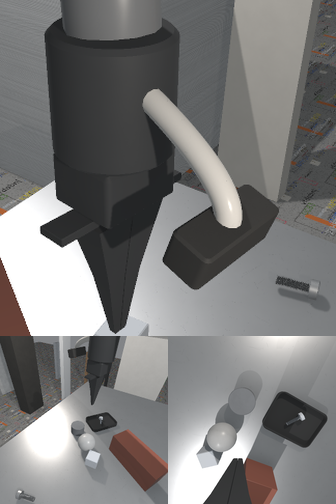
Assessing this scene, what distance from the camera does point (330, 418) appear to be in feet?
1.010

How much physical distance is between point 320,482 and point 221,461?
29.1cm

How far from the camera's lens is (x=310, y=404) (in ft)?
0.980

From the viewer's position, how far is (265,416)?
29.4cm

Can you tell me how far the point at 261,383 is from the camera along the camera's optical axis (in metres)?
0.286

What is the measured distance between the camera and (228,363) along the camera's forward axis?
27.5 cm

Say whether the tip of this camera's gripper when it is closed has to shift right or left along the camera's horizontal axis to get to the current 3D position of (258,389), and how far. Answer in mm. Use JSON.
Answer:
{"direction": "right", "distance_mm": 32}

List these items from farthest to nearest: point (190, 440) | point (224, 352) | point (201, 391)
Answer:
1. point (190, 440)
2. point (201, 391)
3. point (224, 352)

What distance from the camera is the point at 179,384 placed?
288 mm

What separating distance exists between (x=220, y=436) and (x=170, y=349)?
21.5 cm

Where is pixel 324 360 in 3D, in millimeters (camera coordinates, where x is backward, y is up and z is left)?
(-273, 132, -160)

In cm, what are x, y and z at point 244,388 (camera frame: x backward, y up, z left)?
(-25.1, 6.3, 1.5)

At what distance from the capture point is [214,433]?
25.5cm

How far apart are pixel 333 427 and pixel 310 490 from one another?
0.200 metres

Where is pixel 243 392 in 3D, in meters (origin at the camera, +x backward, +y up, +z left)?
(-0.253, 0.055, 0.017)

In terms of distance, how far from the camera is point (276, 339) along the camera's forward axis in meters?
0.262

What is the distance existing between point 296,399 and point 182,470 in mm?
356

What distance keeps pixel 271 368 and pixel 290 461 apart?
0.247 m

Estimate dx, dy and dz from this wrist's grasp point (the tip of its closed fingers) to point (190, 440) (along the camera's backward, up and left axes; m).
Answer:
(-0.175, -0.007, 0.143)

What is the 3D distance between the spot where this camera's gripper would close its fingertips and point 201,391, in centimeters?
20.9

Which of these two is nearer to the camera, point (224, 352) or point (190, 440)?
point (224, 352)

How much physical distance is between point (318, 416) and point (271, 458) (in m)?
0.162

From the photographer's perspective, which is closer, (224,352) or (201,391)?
(224,352)

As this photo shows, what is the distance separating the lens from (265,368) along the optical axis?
27.8 cm

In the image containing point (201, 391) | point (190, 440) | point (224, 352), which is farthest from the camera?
point (190, 440)
